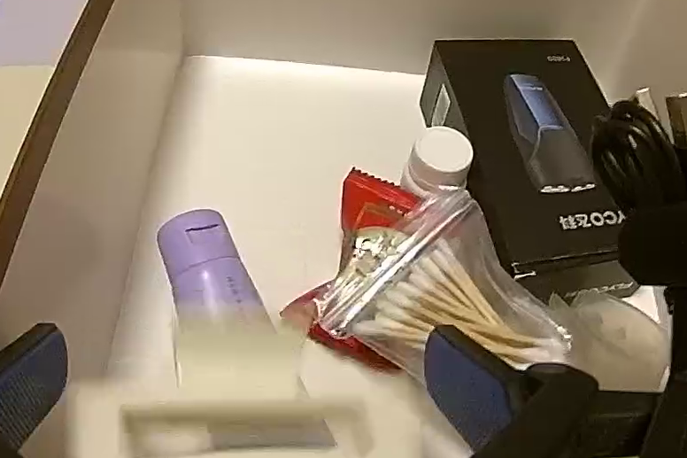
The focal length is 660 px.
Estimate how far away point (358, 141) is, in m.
0.318
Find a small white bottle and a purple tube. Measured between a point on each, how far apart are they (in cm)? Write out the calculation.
Small white bottle: at (437, 157), depth ~ 25.1 cm
Purple tube: at (216, 290), depth ~ 23.9 cm
Difference in the image plane ~ 9.9 cm
Depth difference = 25.1 - 23.9 = 1.2 cm
Distance = sqrt(difference in the image plane**2 + depth difference**2) = sqrt(9.9**2 + 1.2**2) = 10.0 cm
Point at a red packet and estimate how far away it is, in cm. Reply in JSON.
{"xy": [375, 205], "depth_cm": 25.3}
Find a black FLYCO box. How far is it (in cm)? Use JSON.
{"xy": [521, 152], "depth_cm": 25.5}
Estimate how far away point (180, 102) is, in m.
0.333
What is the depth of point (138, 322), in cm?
25.6
